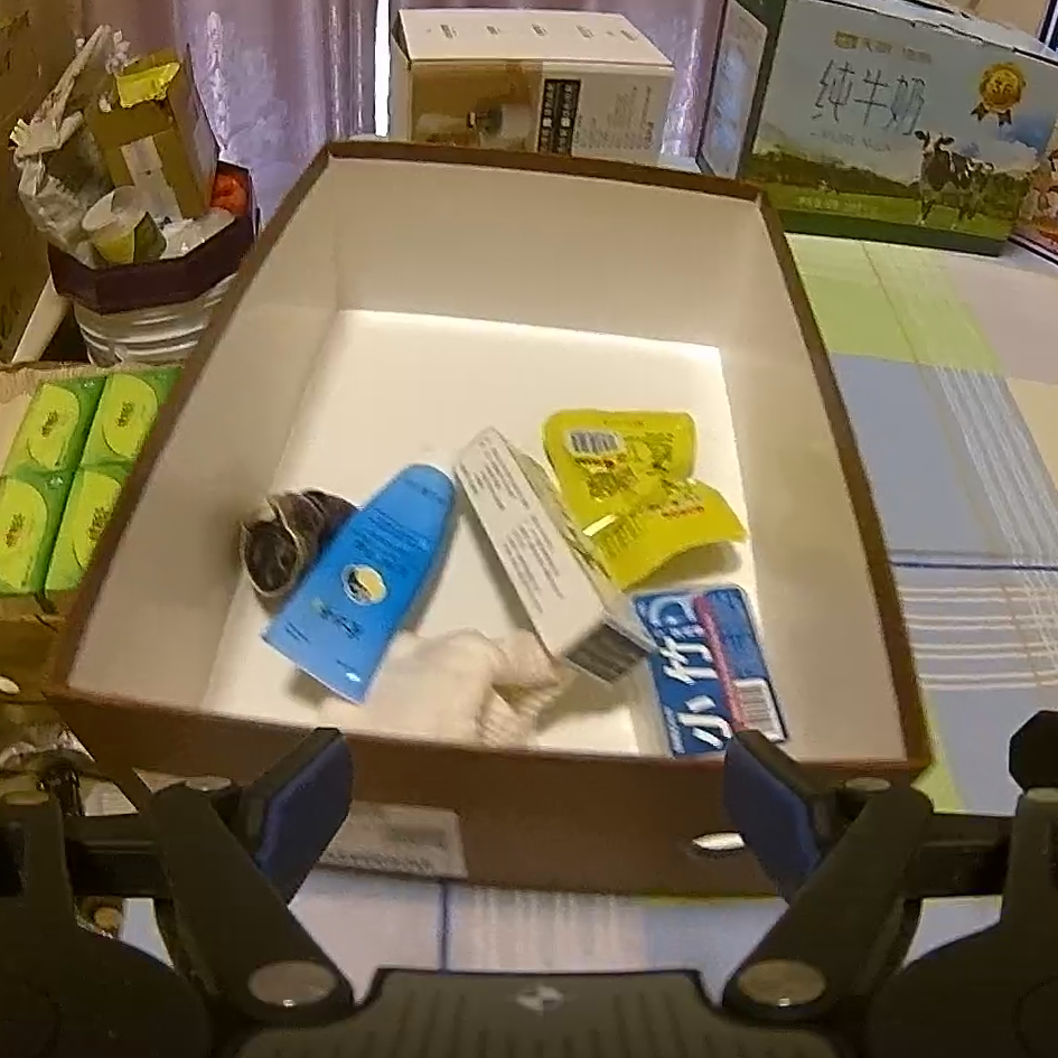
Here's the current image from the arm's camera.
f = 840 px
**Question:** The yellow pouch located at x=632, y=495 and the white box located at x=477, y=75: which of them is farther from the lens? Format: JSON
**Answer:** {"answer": "white box"}

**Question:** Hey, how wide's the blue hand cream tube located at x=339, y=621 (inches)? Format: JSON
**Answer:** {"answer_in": 1.6}

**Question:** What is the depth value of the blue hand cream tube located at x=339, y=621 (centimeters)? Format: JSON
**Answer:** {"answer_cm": 30.7}

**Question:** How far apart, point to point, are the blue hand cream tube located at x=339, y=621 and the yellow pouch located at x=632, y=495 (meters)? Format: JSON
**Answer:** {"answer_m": 0.144}

